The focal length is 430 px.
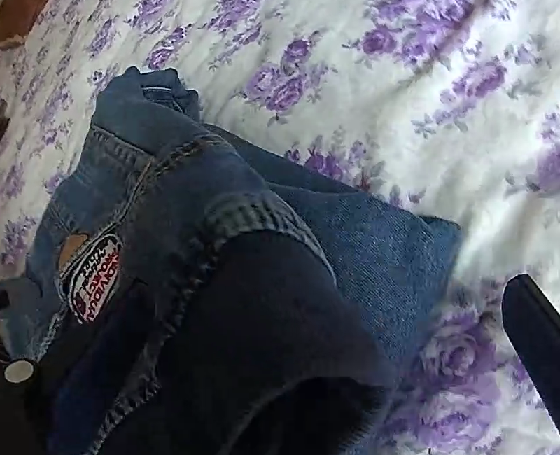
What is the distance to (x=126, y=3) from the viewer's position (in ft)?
1.338

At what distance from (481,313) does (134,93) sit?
197 millimetres

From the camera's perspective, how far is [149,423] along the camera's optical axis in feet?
0.329

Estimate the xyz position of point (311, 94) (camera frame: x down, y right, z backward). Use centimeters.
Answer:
(-6.4, 1.5, -20.0)

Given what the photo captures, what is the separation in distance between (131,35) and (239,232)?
0.358 metres

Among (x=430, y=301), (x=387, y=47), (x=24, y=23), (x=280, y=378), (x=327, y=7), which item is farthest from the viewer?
(x=24, y=23)

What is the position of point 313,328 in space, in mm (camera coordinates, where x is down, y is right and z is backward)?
(22, 7, -90)

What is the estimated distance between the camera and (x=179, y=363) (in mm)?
101

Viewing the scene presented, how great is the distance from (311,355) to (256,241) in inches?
1.21

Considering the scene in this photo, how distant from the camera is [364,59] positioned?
187 millimetres

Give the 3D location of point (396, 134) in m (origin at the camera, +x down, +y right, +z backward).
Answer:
(-0.037, 0.047, -0.166)

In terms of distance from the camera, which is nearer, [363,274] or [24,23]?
[363,274]

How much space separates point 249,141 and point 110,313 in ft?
0.452

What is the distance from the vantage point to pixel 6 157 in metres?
0.475

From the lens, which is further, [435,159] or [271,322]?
[435,159]

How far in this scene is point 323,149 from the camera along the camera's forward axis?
0.185 meters

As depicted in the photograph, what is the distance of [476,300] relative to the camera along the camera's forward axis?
129 mm

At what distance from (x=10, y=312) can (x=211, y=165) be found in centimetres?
16.5

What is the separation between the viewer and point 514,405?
4.31 inches

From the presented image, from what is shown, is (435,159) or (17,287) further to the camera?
(17,287)

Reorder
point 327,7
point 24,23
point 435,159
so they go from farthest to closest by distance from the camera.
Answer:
point 24,23, point 327,7, point 435,159

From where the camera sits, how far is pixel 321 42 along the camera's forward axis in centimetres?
20.7

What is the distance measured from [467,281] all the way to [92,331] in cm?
11.3
